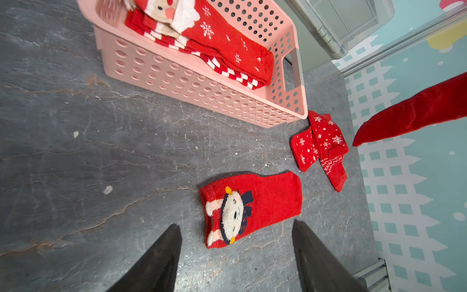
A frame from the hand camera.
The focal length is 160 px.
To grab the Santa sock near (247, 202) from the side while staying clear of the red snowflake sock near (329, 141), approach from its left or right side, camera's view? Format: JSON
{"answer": "left"}
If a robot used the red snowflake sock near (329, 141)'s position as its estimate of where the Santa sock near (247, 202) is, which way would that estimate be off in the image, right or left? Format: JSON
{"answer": "right"}
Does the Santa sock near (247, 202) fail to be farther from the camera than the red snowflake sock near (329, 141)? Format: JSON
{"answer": "yes"}
